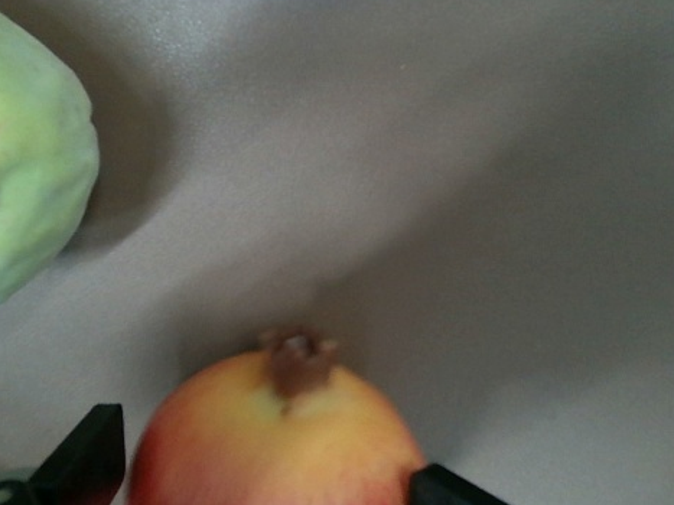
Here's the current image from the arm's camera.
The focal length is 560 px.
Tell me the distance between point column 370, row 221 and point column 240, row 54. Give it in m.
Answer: About 0.056m.
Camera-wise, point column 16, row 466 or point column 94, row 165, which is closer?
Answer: Point column 94, row 165 is nearer the lens.
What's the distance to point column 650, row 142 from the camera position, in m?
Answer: I'd estimate 0.148m.
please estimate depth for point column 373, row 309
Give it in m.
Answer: I'd say 0.164m.
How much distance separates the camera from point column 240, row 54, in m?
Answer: Its depth is about 0.140m.
